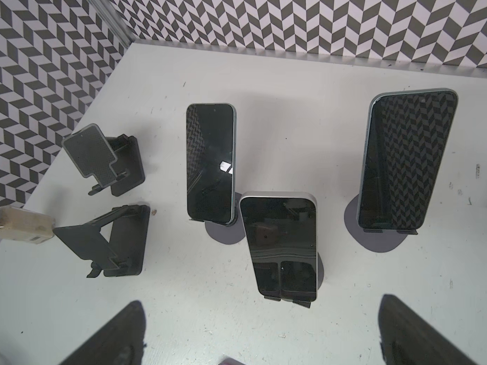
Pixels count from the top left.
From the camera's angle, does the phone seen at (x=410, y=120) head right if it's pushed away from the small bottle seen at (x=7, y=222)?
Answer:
yes
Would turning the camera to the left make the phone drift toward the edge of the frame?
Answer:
yes
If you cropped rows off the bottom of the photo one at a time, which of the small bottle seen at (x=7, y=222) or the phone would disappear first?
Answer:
the small bottle
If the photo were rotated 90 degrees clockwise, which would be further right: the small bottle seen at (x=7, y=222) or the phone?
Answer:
the phone
